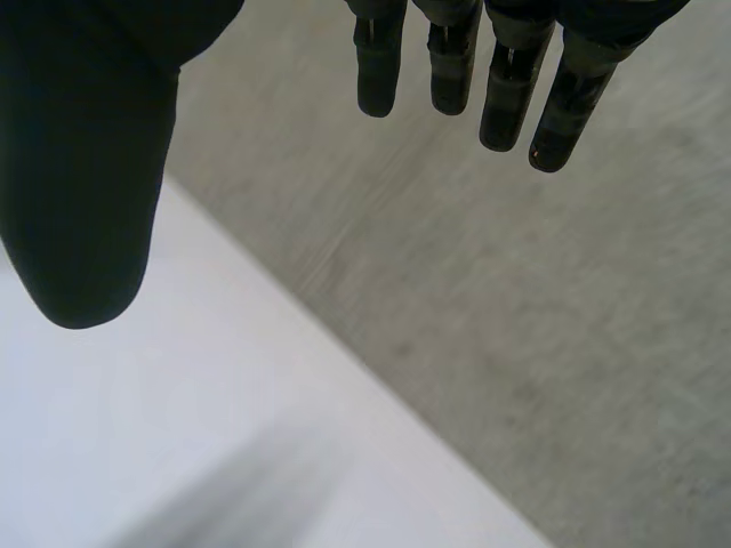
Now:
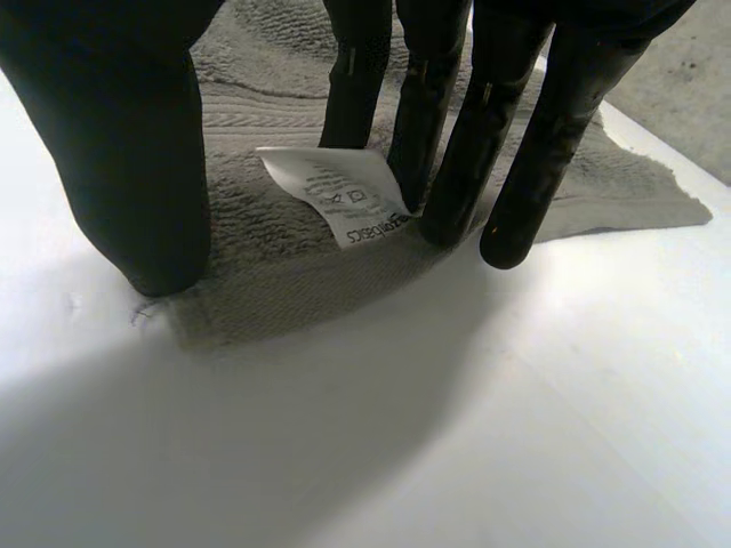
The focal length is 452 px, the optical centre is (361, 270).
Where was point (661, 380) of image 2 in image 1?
out of view
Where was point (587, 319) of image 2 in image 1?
out of view
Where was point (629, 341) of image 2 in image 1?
out of view
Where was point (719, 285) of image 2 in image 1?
out of view
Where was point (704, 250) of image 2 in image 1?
out of view
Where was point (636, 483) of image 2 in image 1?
out of view
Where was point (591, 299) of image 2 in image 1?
out of view
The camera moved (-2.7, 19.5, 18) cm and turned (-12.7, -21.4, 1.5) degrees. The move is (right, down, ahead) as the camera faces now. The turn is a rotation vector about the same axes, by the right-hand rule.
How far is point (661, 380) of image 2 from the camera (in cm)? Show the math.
Same point in image 1: out of view, so can't triangulate
Depth: about 16.1 cm
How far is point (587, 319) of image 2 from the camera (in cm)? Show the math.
Same point in image 1: out of view, so can't triangulate
Depth: about 16.9 cm
